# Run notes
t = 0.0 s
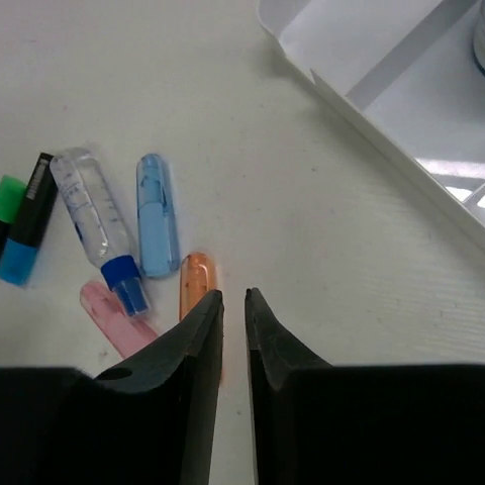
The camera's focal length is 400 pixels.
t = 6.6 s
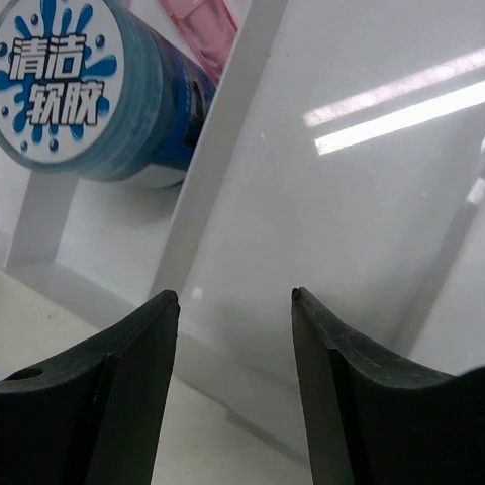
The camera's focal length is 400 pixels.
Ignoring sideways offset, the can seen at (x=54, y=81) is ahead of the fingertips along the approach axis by 0.045 m.
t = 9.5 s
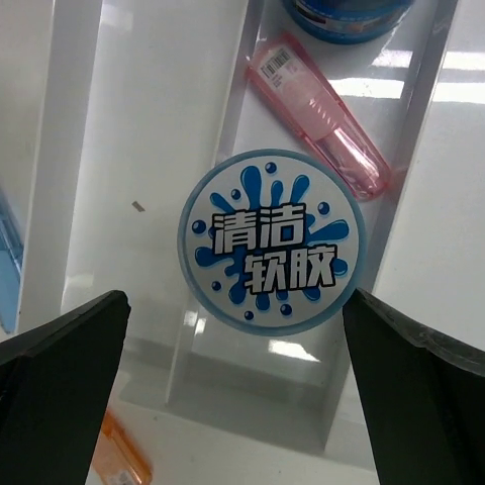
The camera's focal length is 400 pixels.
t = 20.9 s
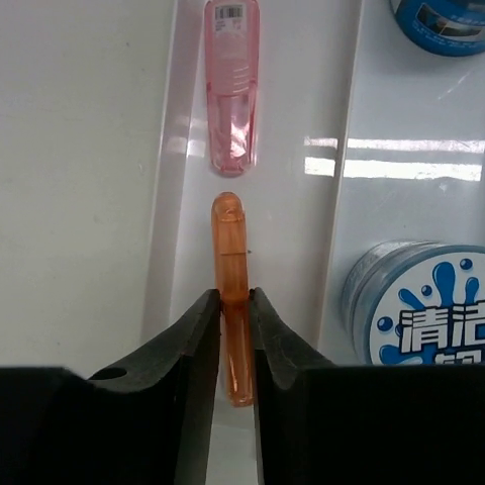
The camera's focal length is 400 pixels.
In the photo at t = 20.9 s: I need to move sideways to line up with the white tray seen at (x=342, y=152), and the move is 0.052 m right.
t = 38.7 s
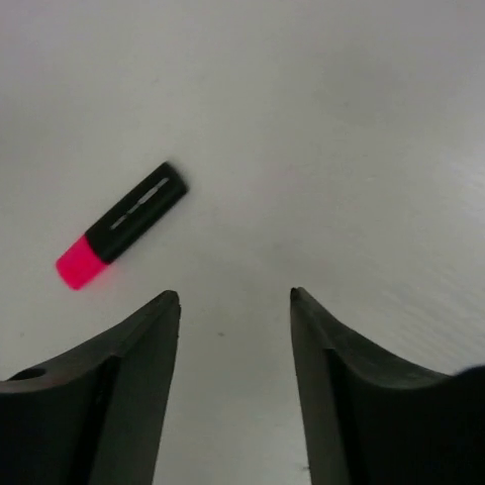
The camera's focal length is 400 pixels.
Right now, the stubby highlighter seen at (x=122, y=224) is 0.123 m from the gripper tips.
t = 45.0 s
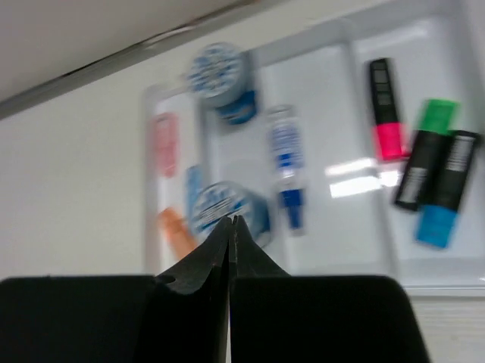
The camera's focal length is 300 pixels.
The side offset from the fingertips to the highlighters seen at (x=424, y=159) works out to 0.166 m right.
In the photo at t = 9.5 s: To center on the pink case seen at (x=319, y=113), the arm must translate right.
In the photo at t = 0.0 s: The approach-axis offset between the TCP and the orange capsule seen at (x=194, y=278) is 0.066 m.
